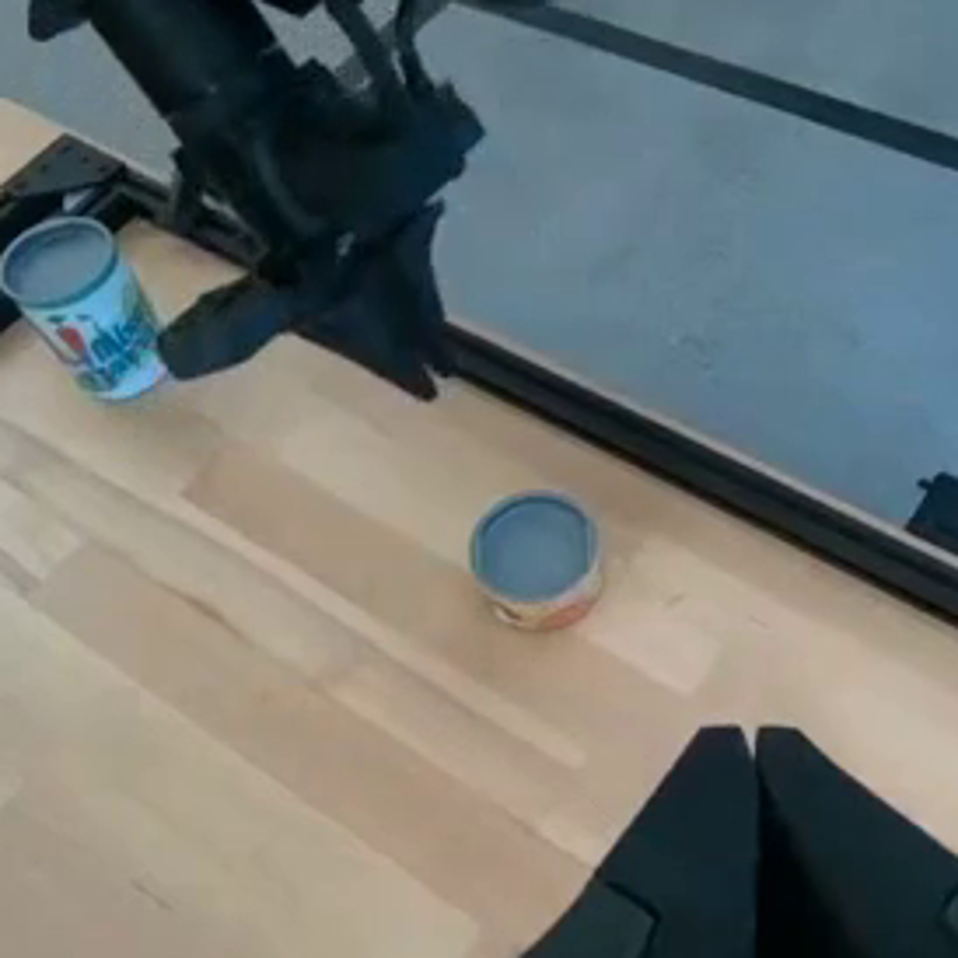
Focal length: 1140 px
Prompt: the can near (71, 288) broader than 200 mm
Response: No

